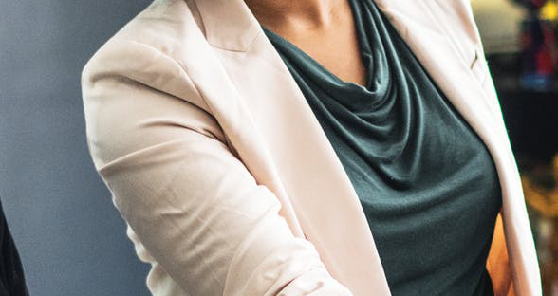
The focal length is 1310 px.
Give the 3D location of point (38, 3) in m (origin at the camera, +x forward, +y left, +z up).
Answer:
(2.85, 0.53, 0.32)

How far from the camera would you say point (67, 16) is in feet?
9.43

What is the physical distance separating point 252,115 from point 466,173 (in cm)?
28

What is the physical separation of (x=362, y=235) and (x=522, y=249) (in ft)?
0.74

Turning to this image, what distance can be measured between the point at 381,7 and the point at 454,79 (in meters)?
0.14

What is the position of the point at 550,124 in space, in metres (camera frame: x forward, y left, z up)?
(3.38, -0.70, 0.06)

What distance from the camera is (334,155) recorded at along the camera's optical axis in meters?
1.55

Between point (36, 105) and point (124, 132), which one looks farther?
point (36, 105)

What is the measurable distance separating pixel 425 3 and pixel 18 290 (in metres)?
0.66

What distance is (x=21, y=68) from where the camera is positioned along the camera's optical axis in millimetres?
2844

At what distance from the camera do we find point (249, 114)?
5.00 feet

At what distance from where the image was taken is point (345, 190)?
1.53 metres

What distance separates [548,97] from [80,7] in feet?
4.08

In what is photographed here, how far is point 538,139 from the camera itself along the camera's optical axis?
3.41 metres

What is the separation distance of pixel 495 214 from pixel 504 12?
1750 mm

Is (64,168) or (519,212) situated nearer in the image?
(519,212)

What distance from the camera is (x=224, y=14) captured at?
1623 mm

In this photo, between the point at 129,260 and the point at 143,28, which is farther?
the point at 129,260

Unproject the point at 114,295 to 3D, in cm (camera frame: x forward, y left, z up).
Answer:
(295, 37, -33)

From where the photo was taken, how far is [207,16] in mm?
1626

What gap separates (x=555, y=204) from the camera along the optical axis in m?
3.17
